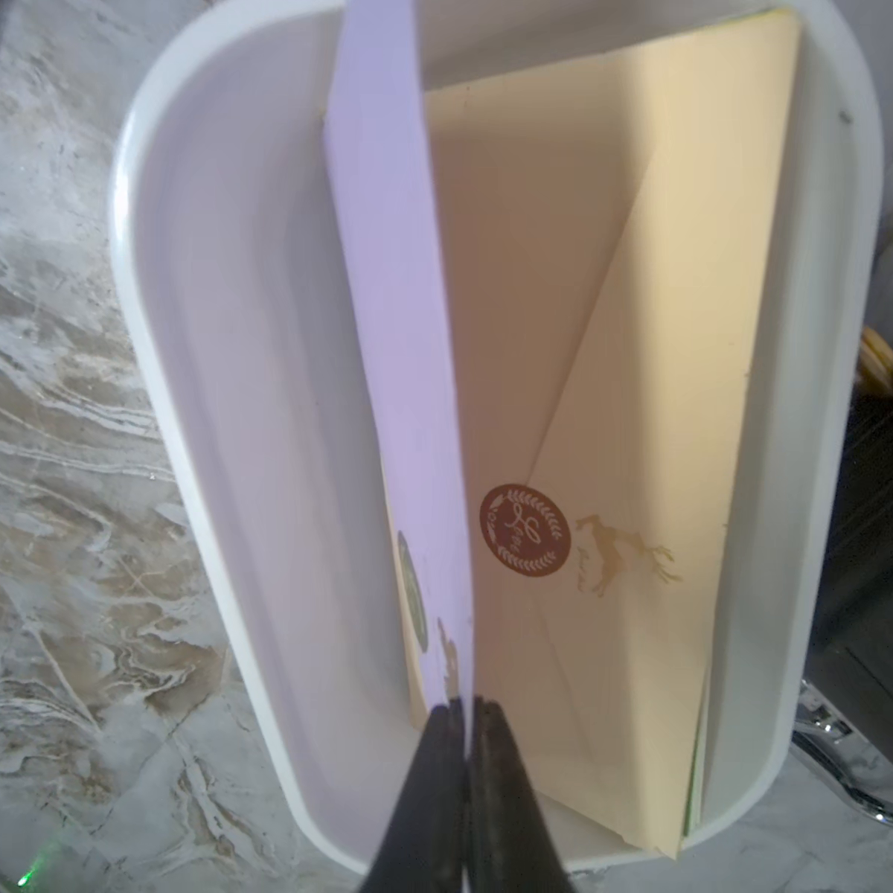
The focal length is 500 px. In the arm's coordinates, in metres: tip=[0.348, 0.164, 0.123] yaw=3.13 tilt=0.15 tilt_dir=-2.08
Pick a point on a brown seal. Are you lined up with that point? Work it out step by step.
Brown seal: pixel (520, 519)
Spot straight below the gripper: (451, 487)
Offset right in the image ≈ 0.018 m
Offset up in the image ≈ 0.014 m (measured parallel to the ground, though from here the point appears below the landing spot)
Image right, in the arm's axes = (cos(yaw), sin(yaw)) = (cos(3.13), sin(3.13)) = (-1.000, 0.012)
Image up, in the arm's axes = (-sin(yaw), cos(yaw)) = (-0.012, -1.000)
Move = offset right · image right + offset up · image up = 0.018 · (-1.000, 0.012) + 0.014 · (-0.012, -1.000) = (-0.018, -0.014) m
Goal = tip + move = (0.348, 0.164) + (-0.018, -0.014) = (0.330, 0.150) m
Length of the move = √((-0.018)² + (-0.014)²) = 0.023 m
Lined up (within 0.02 m)? 0.023 ≥ 0.02, so no
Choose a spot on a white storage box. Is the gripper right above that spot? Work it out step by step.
White storage box: pixel (228, 103)
Spot straight below the gripper: (451, 487)
Offset right in the image ≈ -0.049 m
Offset up in the image ≈ 0.108 m
Image right, in the arm's axes = (cos(yaw), sin(yaw)) = (cos(3.13), sin(3.13)) = (-1.000, 0.012)
Image up, in the arm's axes = (-sin(yaw), cos(yaw)) = (-0.012, -1.000)
Move = offset right · image right + offset up · image up = -0.049 · (-1.000, 0.012) + 0.108 · (-0.012, -1.000) = (0.048, -0.109) m
Goal = tip + move = (0.348, 0.164) + (0.048, -0.109) = (0.396, 0.055) m
Length of the move = √(0.048² + (-0.109)²) = 0.119 m
Lined up (within 0.02 m)? 0.119 ≥ 0.02, so no
